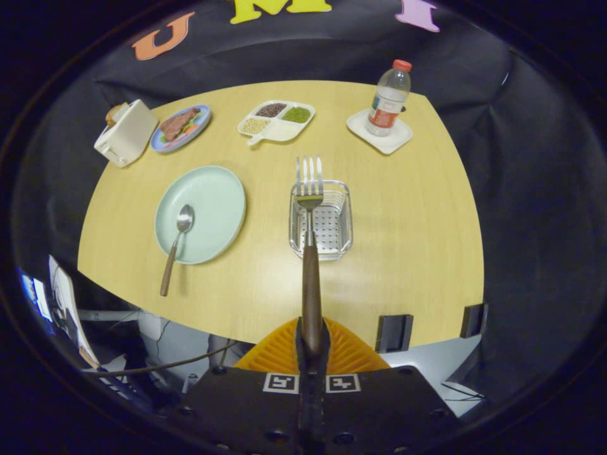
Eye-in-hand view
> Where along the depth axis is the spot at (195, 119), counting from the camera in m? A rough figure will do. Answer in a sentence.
The spot at (195, 119) sits about 0.44 m away.
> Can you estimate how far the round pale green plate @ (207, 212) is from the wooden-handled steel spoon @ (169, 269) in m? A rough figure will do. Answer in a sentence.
That's roughly 0.14 m.
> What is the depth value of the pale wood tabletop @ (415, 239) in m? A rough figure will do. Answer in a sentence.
The pale wood tabletop @ (415, 239) sits about 0.31 m away.
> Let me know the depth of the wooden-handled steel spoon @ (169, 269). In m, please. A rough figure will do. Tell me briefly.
About 0.27 m from the camera.
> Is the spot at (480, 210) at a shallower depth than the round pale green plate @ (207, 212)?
no
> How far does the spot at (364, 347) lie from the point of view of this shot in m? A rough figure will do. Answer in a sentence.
The camera is 0.09 m from the spot at (364, 347).
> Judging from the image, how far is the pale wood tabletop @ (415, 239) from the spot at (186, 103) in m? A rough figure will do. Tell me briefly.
Roughly 0.91 m in a straight line.
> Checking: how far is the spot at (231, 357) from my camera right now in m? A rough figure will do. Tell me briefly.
About 0.46 m.
